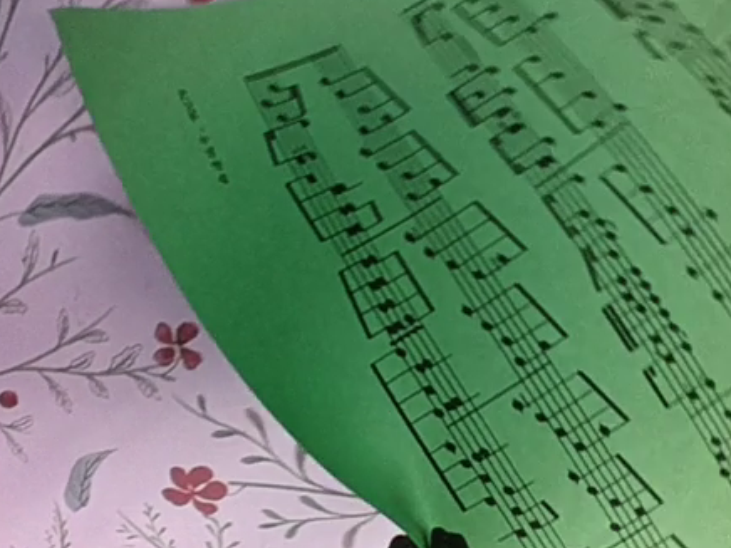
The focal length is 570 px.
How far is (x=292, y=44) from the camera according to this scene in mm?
113

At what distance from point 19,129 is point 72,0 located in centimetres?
3.7

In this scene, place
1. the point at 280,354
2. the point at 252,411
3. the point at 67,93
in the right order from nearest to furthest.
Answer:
the point at 280,354 < the point at 67,93 < the point at 252,411

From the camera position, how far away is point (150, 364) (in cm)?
14.8

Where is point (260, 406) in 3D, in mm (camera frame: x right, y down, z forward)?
(-29, 36, 151)

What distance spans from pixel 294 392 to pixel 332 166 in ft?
0.136

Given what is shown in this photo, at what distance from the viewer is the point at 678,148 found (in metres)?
0.078

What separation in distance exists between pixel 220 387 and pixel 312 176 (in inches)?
2.87

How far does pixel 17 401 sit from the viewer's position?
0.150 m

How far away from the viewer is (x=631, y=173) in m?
0.082

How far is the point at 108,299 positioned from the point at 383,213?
0.086 m

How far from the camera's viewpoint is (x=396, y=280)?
97 millimetres

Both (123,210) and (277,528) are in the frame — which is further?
(277,528)

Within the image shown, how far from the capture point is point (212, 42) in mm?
122

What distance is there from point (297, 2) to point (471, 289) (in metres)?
0.078

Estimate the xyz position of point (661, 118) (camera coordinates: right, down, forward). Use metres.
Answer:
(0.047, -0.025, 0.080)

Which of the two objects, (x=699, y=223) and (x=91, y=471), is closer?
(x=699, y=223)

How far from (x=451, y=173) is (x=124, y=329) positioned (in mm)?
100

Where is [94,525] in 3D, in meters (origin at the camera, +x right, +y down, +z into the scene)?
(-0.090, 0.081, 0.160)

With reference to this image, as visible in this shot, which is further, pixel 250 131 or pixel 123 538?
pixel 123 538

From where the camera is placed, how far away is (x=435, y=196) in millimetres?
96

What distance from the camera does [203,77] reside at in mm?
119

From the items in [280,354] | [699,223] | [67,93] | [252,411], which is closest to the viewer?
[699,223]
